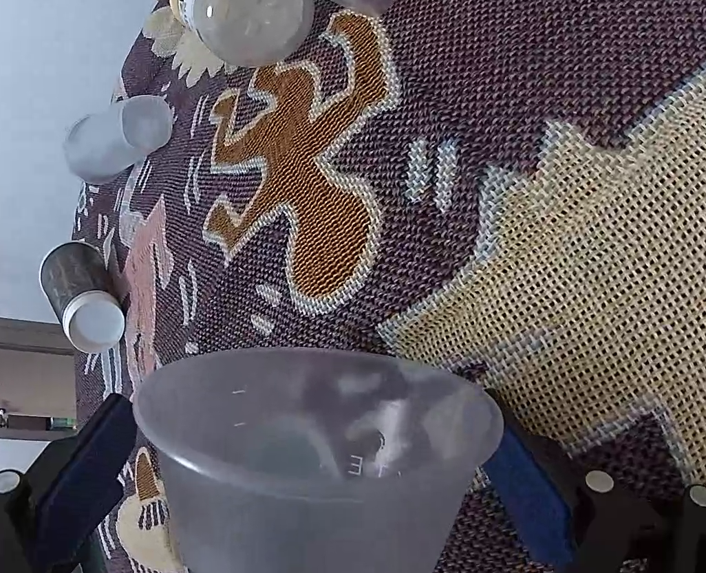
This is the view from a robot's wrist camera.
How far is the point at x=129, y=322 away from the point at x=296, y=241, in inches? Use a full sentence.
The point at x=296, y=241 lies at a distance from the point at x=129, y=322 of about 10.2 in.
closer to camera: the point at x=132, y=272 or the point at x=511, y=326? Use a full sentence.
Of the point at x=132, y=272 and the point at x=511, y=326, nearest the camera position is the point at x=511, y=326.
Straight-line distance, the point at x=20, y=154 to the point at x=511, y=326, in inches? Use a full sentence.
The Euclidean distance from the point at x=20, y=154 to the point at x=511, y=326 measures 86.0 in.
Any idea how far the point at x=132, y=272 is from the point at x=71, y=106, in inches? Use a full sentence.
Taking depth into account, the point at x=132, y=272 and the point at x=71, y=106 are 65.3 in apart.
Less than 6 in from the camera: is that where the point at x=129, y=322 is? (Y/N)
N
Find the depth of the point at x=71, y=106. I need it in inches. Tell me briefly.
The camera depth at the point at x=71, y=106 is 56.3 in.
